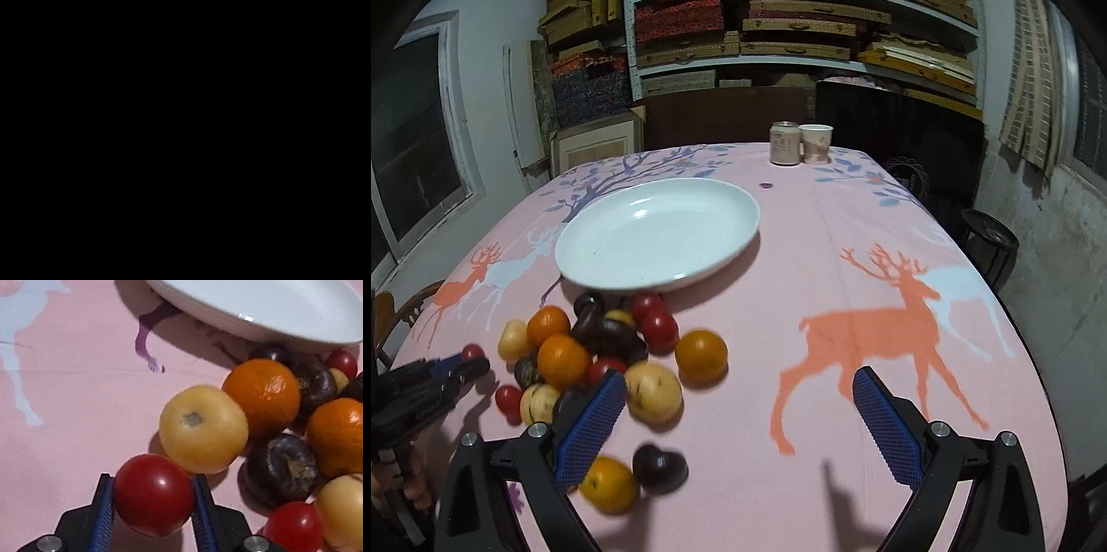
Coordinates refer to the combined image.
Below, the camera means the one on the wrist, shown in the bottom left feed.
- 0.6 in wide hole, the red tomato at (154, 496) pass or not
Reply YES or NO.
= NO
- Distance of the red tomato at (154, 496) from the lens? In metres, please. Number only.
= 0.105
